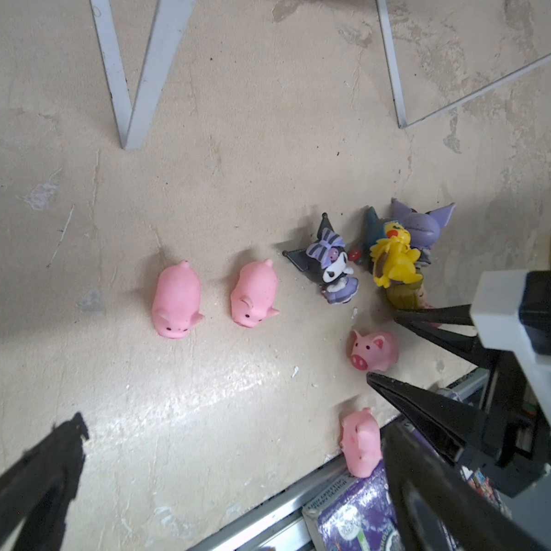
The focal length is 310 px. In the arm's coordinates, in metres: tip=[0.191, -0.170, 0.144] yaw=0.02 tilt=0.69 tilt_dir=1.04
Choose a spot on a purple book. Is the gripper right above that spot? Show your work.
Purple book: at (350, 515)
Spot straight below the gripper: (154, 363)
Offset right in the picture ≈ 0.159 m
Offset up in the picture ≈ -0.124 m
Picture right, in the arm's axes = (cos(yaw), sin(yaw)) = (cos(0.02), sin(0.02)) = (1.000, 0.020)
Picture up, in the arm's axes = (-sin(yaw), cos(yaw)) = (-0.020, 1.000)
Move = offset right * picture right + offset up * picture up = 0.159 * (1.000, 0.020) + (-0.124) * (-0.020, 1.000) = (0.161, -0.121) m
Target = tip + move = (0.191, -0.170) + (0.161, -0.121) = (0.352, -0.291) m
Length of the move = sqrt(0.161^2 + (-0.121)^2) = 0.201 m
Lined up (within 0.02 m)? 0.201 >= 0.02, so no
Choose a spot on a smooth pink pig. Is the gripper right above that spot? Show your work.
Smooth pink pig: at (359, 442)
Spot straight below the gripper: (154, 363)
Offset right in the picture ≈ 0.165 m
Offset up in the picture ≈ -0.069 m
Picture right, in the arm's axes = (cos(yaw), sin(yaw)) = (cos(0.02), sin(0.02)) = (1.000, 0.020)
Picture up, in the arm's axes = (-sin(yaw), cos(yaw)) = (-0.020, 1.000)
Move = offset right * picture right + offset up * picture up = 0.165 * (1.000, 0.020) + (-0.069) * (-0.020, 1.000) = (0.166, -0.066) m
Target = tip + move = (0.191, -0.170) + (0.166, -0.066) = (0.357, -0.236) m
Length of the move = sqrt(0.166^2 + (-0.066)^2) = 0.179 m
Lined up (within 0.02 m)? 0.179 >= 0.02, so no
